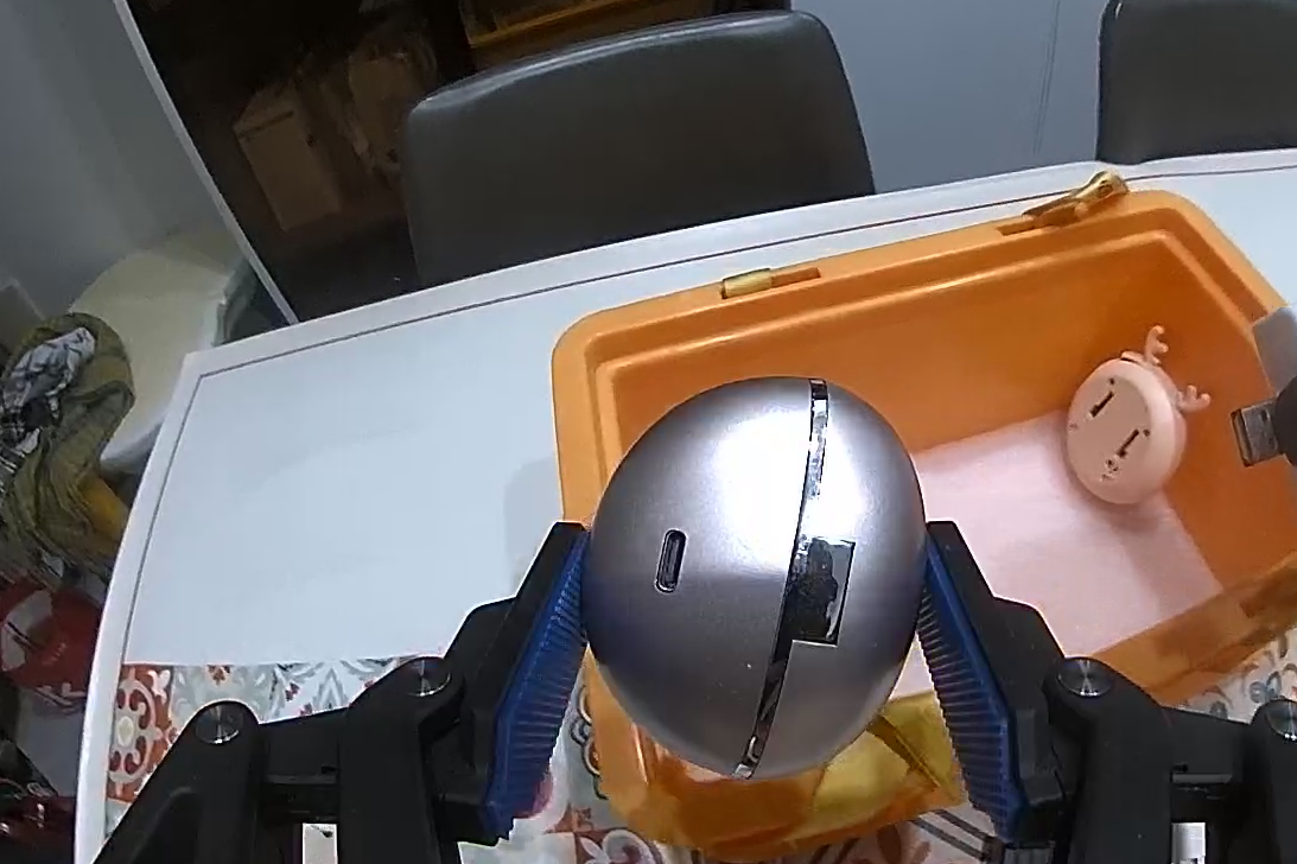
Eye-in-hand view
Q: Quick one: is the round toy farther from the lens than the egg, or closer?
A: Farther.
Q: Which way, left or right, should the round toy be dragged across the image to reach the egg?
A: Left.
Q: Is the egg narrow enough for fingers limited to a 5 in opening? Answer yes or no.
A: Yes.
